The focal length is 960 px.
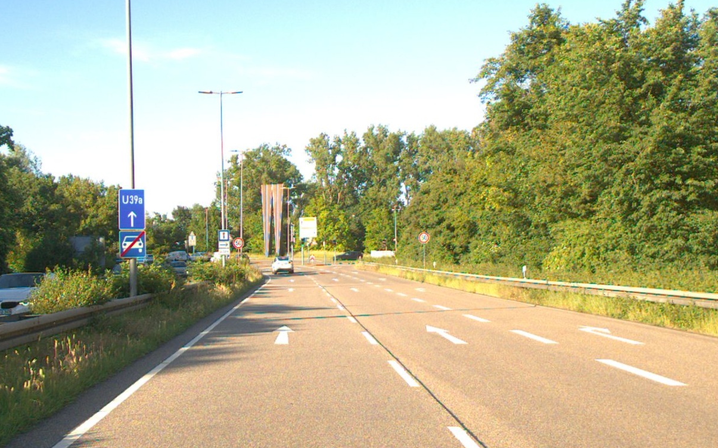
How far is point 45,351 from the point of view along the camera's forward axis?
11933 millimetres

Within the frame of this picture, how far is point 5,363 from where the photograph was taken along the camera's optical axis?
1051 centimetres

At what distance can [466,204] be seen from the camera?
6610 cm

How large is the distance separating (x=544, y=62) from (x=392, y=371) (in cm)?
4116

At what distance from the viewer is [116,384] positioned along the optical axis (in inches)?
464

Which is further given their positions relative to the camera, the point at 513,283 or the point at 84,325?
the point at 513,283

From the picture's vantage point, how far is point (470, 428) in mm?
9015

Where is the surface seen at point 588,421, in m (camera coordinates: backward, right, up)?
(-9.60, 2.27, -1.87)

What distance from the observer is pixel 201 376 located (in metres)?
12.7

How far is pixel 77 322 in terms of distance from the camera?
1507 cm

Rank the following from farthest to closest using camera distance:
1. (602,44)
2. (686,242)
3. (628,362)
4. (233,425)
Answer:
(602,44)
(686,242)
(628,362)
(233,425)

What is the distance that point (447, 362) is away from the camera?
1485 cm

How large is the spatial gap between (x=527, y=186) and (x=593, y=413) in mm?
40368

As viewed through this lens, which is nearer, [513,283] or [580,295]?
[580,295]

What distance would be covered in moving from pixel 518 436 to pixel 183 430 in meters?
3.02

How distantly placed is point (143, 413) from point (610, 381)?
619 cm

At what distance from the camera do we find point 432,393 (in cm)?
1137

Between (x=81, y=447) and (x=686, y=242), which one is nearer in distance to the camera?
(x=81, y=447)

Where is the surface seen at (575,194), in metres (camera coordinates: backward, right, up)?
(-43.01, 9.52, 1.22)

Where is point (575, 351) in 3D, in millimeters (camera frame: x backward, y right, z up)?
(-16457, 3674, -2075)

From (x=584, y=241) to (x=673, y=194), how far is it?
11053 mm

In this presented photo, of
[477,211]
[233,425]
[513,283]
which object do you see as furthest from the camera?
[477,211]

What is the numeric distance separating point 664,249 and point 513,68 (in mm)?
23833
